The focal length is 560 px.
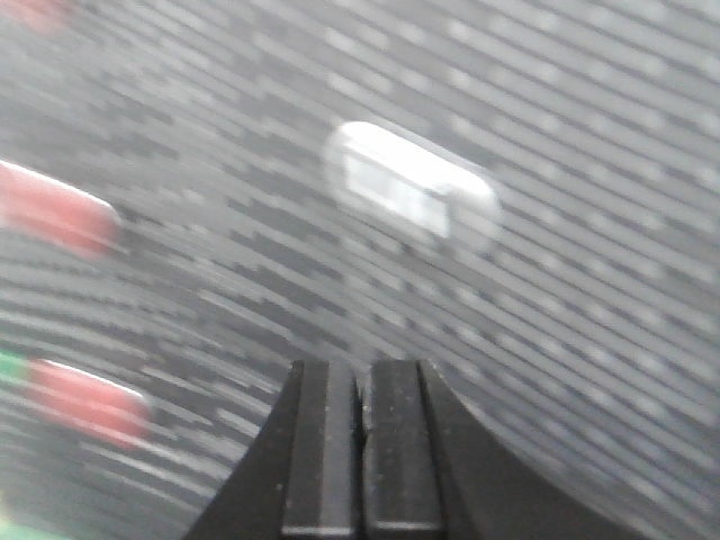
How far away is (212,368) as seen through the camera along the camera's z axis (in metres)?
0.305

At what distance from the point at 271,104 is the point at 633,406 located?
20.0 centimetres

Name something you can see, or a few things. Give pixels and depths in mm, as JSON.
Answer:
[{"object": "pegboard", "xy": [585, 135], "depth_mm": 200}, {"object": "white blob", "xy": [411, 191], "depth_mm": 223}]

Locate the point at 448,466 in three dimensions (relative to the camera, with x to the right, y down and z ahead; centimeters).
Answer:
(1.2, 2.9, 7.5)

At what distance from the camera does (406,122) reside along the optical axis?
0.223 m

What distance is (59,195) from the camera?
0.285 meters

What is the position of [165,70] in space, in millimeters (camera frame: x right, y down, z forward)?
(-96, -92, 281)

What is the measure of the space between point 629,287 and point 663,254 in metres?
0.017

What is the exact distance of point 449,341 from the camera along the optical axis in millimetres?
248

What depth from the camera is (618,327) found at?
0.713 ft

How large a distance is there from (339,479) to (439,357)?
7.28 inches

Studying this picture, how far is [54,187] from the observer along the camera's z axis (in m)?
0.286

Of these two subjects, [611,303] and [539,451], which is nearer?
[611,303]

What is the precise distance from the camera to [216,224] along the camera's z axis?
282 millimetres

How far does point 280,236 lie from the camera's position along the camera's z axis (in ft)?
0.888

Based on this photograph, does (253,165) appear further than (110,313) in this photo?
No

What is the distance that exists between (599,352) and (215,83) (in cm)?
21.0

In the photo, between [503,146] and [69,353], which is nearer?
[503,146]
